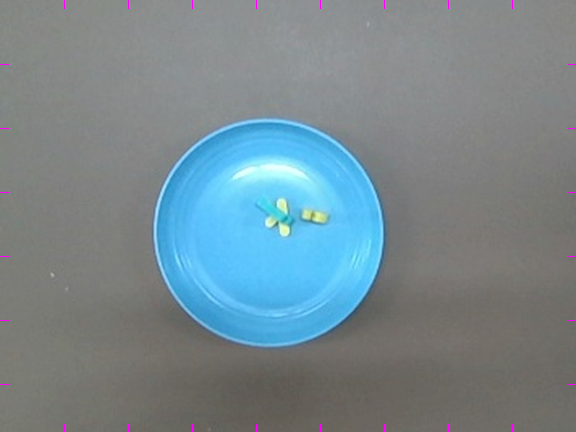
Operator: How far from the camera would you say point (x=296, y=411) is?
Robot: 580 mm
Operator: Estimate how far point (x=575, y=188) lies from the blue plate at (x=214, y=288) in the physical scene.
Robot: 336 mm
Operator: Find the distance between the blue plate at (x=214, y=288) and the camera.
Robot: 563 mm
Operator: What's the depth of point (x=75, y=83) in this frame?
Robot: 562 mm
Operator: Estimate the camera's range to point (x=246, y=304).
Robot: 563 mm
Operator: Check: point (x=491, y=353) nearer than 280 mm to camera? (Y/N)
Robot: N
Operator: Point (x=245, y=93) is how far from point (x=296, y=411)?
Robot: 295 mm
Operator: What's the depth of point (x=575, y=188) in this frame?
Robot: 553 mm
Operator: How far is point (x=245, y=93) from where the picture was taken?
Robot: 557 mm
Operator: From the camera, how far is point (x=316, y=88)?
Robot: 554 mm
